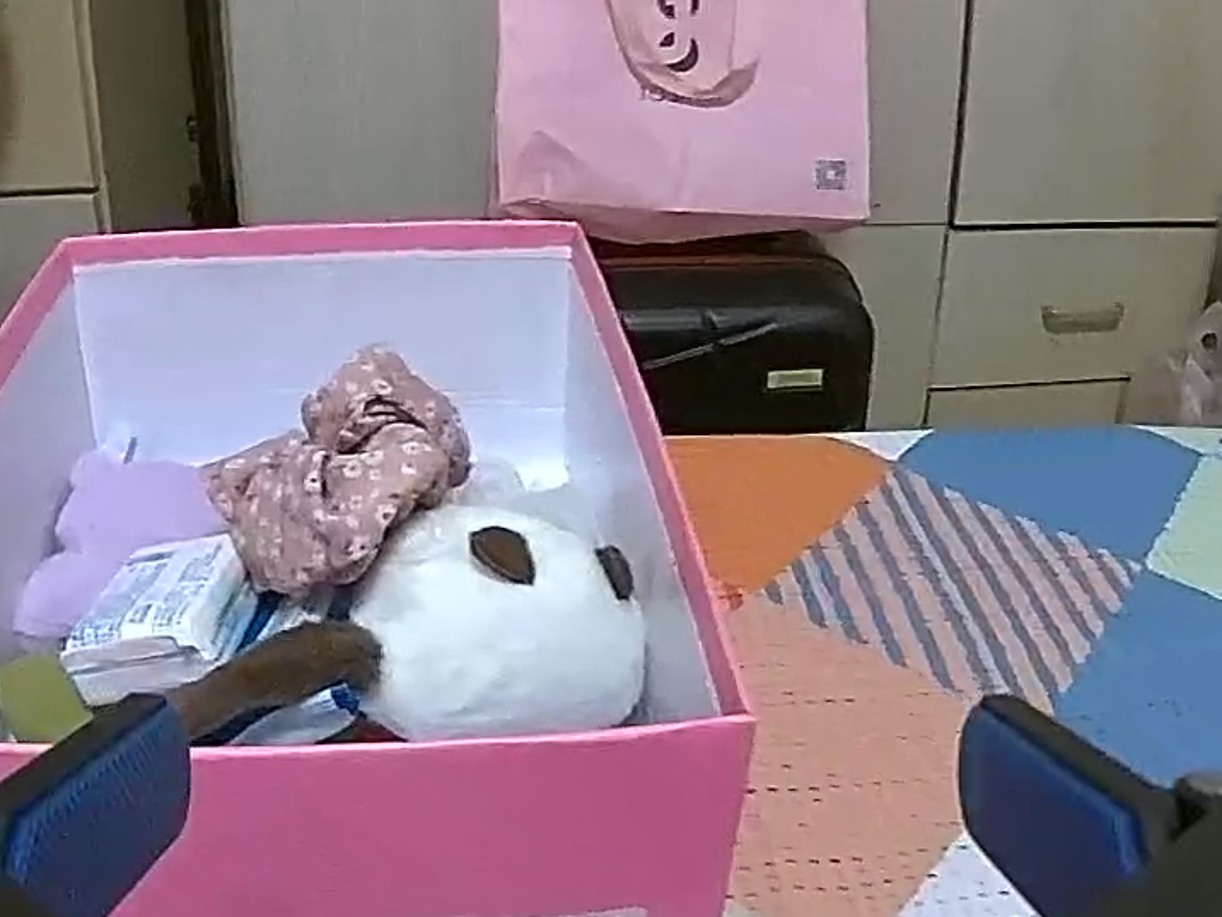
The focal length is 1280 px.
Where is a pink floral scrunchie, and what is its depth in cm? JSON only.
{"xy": [343, 470], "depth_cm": 34.2}
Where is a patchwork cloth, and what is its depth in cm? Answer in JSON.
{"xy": [1146, 624], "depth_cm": 43.6}
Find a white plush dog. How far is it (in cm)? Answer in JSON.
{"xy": [506, 615], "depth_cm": 32.1}
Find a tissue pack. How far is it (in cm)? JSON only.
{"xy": [164, 615], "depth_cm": 33.3}
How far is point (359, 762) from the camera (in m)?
0.229
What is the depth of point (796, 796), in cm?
36.7
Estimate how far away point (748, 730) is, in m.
0.237
